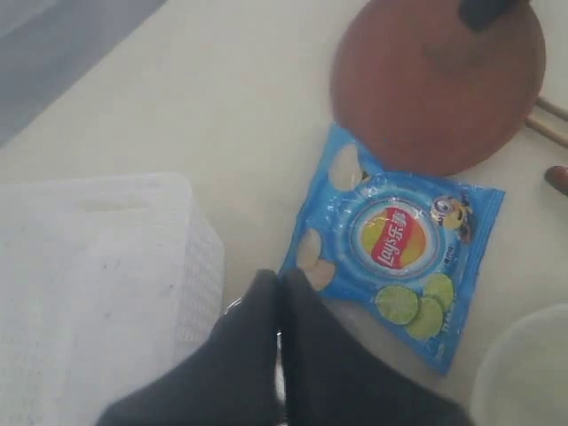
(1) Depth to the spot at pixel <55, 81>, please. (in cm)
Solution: ~46.6 cm
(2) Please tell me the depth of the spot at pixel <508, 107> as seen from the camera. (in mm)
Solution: ~329 mm
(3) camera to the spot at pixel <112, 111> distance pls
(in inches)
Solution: ~16.9 in
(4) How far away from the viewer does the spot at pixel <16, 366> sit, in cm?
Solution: ~30.4 cm
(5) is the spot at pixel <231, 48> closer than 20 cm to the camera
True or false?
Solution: false
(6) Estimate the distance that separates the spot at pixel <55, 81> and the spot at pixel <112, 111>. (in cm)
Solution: ~8.9 cm
